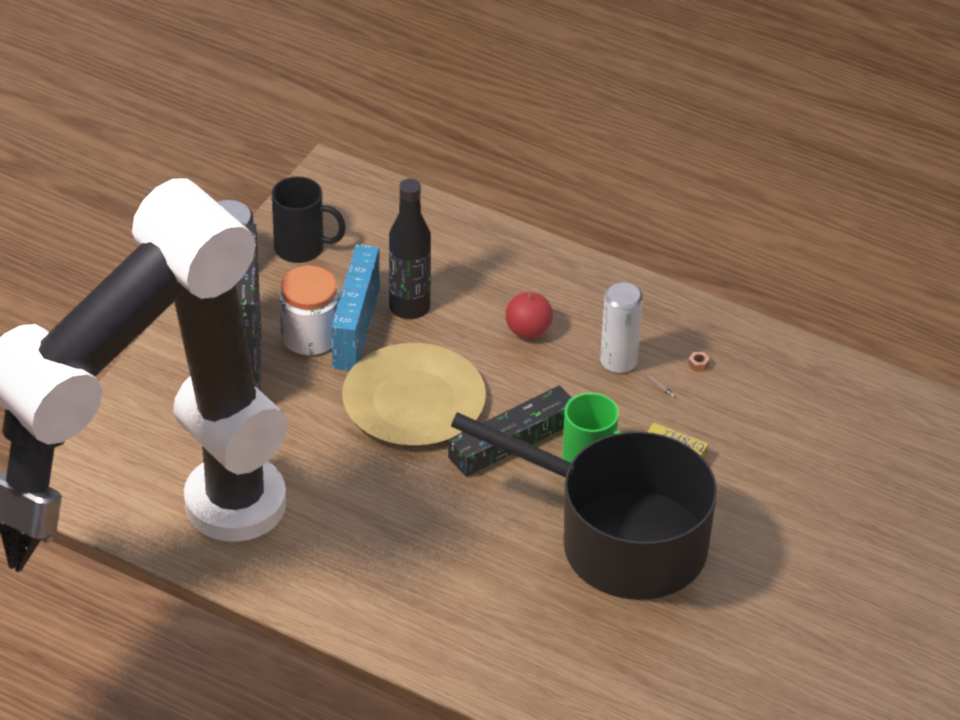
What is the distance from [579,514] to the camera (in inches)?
154.20

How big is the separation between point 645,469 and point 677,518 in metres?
0.079

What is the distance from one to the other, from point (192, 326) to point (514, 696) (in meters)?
0.625

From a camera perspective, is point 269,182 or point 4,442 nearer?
point 4,442

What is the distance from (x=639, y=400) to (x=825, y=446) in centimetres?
26.9

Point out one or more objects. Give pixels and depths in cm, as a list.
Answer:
- bottle (409, 256): 409.7 cm
- box (513, 423): 398.7 cm

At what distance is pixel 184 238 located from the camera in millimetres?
3484

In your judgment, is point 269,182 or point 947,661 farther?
point 269,182

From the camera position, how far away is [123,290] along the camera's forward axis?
11.548ft

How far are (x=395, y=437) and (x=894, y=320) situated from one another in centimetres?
140.1

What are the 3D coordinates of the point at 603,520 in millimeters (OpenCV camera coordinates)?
(167, 216, 3910)

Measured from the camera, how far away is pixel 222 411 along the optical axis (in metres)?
3.730

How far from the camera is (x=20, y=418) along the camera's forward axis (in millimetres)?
3546

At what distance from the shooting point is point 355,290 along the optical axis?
4.104 meters

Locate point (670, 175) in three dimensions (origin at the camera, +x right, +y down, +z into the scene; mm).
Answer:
(353, -341, 5365)

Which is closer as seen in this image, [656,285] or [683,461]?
[683,461]

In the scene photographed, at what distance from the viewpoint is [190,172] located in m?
5.346

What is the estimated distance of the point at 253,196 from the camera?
530.2cm
